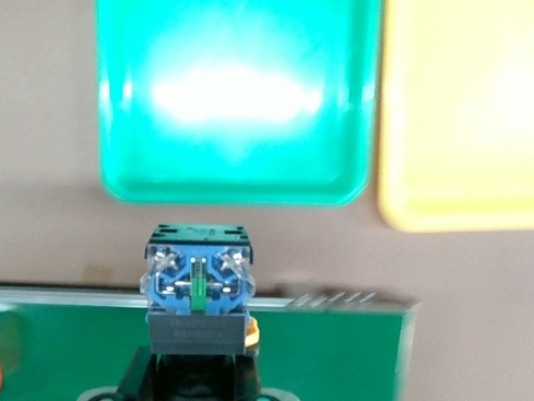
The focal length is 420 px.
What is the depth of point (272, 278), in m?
0.445
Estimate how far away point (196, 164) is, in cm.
42.0
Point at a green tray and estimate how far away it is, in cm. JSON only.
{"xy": [238, 59], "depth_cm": 40.3}
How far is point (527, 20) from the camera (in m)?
0.399
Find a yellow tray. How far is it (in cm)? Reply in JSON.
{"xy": [476, 152], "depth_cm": 42.3}
